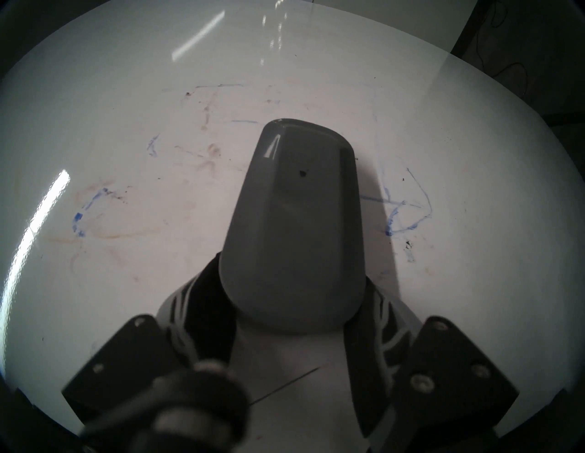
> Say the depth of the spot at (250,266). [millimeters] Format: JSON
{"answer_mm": 85}
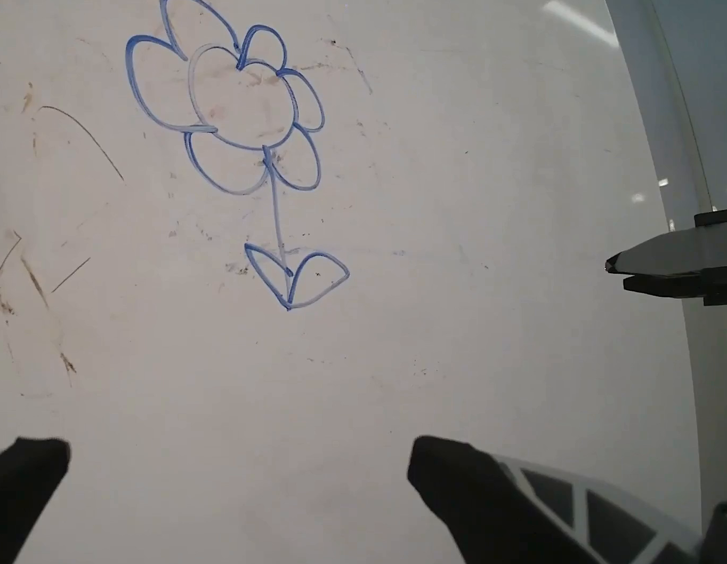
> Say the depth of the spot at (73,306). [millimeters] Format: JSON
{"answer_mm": 253}
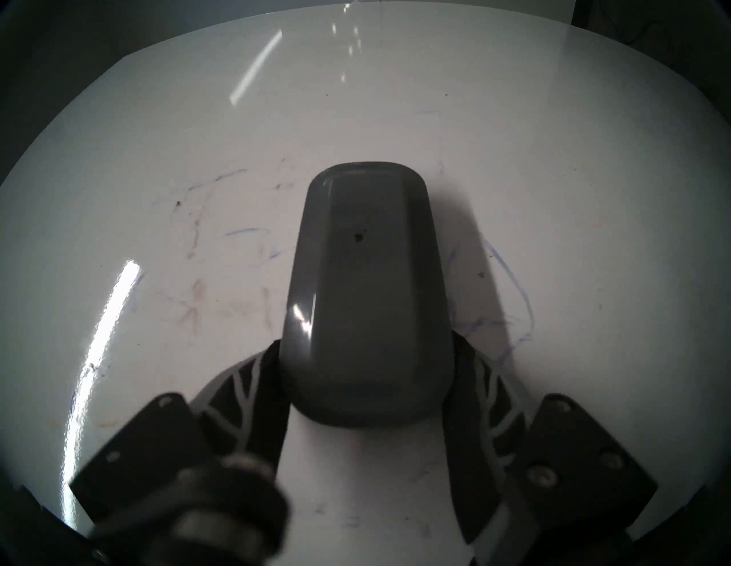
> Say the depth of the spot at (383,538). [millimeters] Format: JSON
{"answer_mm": 81}
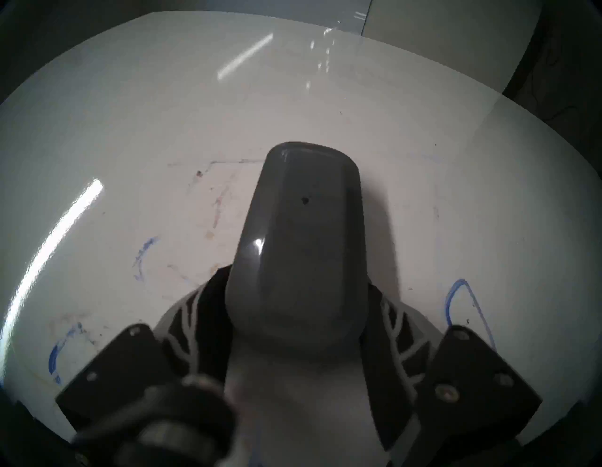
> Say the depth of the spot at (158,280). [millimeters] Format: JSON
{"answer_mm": 107}
